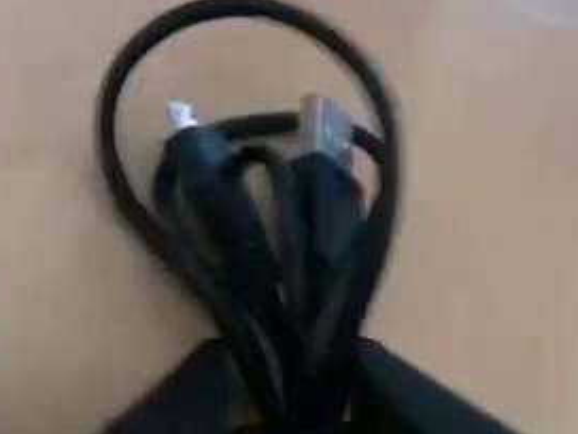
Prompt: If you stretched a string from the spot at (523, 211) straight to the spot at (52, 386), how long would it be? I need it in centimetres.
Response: My estimate is 10 centimetres.

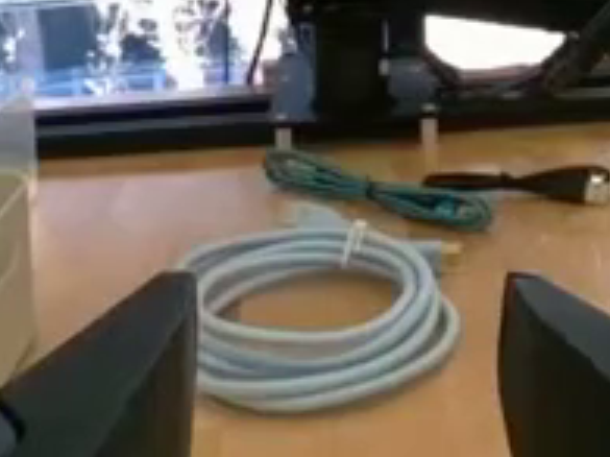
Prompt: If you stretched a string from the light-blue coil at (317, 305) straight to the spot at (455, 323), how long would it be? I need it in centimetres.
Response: My estimate is 8 centimetres.

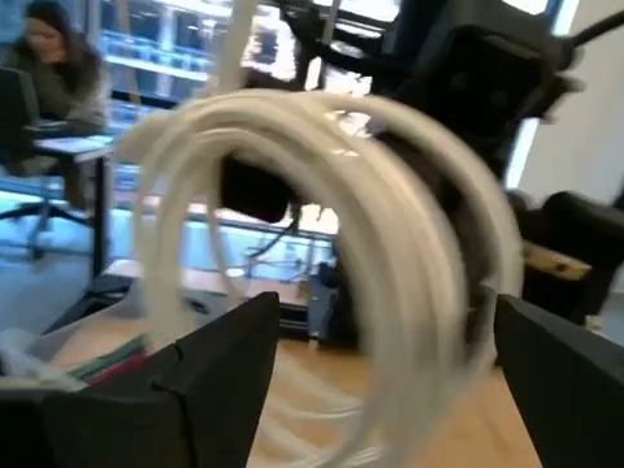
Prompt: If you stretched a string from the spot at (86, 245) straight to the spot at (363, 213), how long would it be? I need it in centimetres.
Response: My estimate is 290 centimetres.

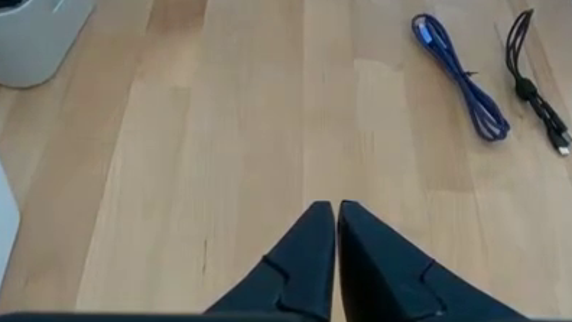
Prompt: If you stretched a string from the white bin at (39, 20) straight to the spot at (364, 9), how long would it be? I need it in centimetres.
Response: My estimate is 30 centimetres.

